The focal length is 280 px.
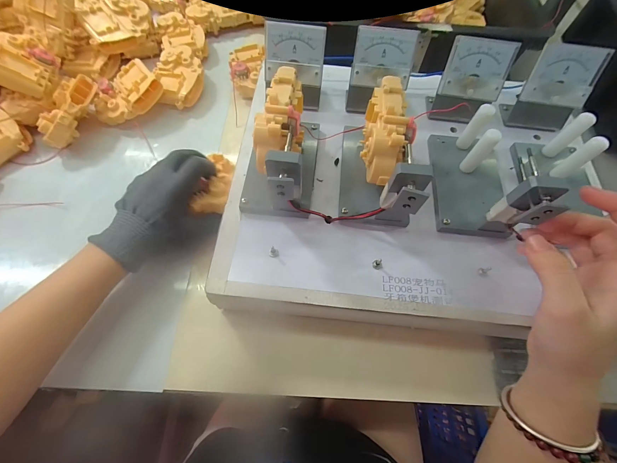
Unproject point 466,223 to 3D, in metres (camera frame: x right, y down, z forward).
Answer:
(0.154, -0.008, 0.275)

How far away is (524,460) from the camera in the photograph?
0.747 feet

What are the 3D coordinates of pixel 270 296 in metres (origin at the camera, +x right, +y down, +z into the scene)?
(-0.033, 0.058, 0.250)

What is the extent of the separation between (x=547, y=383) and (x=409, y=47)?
12.89 inches

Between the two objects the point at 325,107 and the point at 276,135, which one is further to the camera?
the point at 325,107

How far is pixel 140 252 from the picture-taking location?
0.284 m

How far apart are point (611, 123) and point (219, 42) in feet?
2.120

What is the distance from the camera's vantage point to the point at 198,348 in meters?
0.298

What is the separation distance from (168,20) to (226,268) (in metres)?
0.463

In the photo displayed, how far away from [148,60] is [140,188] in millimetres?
291

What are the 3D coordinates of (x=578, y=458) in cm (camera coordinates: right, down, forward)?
(19.3, 16.2, 20.2)

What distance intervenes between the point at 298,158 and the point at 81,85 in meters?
0.374

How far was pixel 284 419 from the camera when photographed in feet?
1.243

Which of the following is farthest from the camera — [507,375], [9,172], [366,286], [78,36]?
[78,36]

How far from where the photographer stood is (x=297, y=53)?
308 mm

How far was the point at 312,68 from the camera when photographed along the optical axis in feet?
1.027

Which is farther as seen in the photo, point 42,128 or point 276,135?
point 42,128

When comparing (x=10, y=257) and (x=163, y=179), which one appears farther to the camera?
(x=10, y=257)

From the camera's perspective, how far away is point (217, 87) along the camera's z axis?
1.512ft

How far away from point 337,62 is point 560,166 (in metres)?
0.269

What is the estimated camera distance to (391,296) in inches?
9.96

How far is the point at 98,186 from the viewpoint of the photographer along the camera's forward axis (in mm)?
374

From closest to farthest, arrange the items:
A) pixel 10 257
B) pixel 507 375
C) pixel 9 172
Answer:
pixel 507 375, pixel 10 257, pixel 9 172
